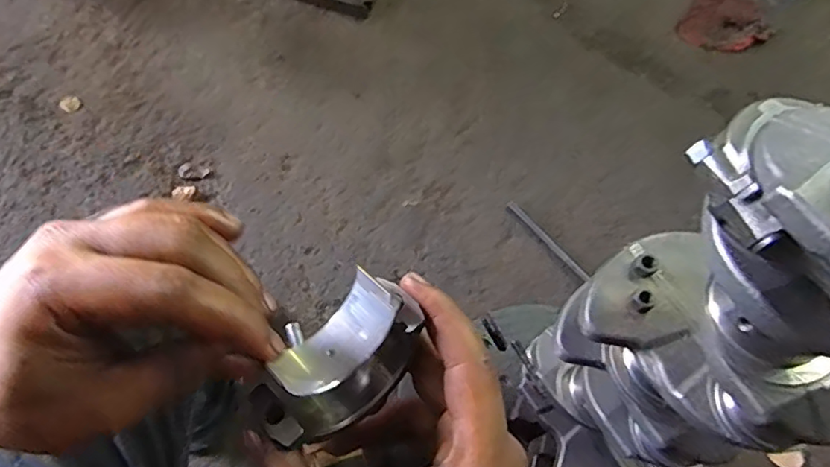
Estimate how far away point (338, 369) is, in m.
0.214
